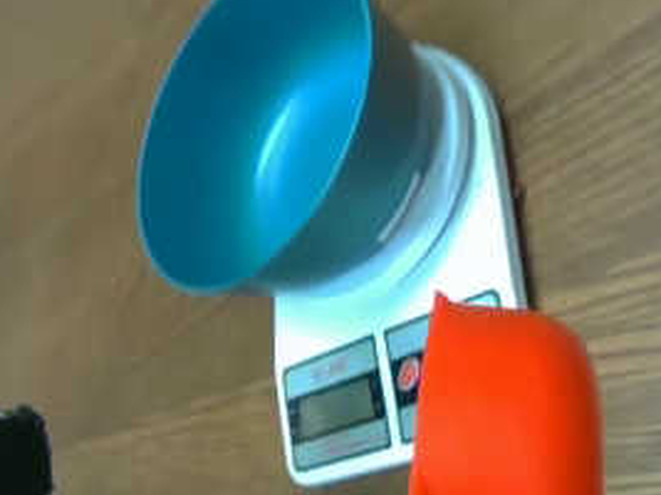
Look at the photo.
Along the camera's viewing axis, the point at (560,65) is 386 millimeters out.
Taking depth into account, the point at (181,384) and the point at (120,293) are 124 millimeters apart.
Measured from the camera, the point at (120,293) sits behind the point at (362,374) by 238 millimeters.
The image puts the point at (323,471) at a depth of 400 millimeters.
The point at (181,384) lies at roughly 538 millimeters from the camera.
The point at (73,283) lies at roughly 693 millimeters from the camera.
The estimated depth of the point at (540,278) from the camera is 357 millimeters.
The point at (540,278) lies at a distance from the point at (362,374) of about 99 millimeters.
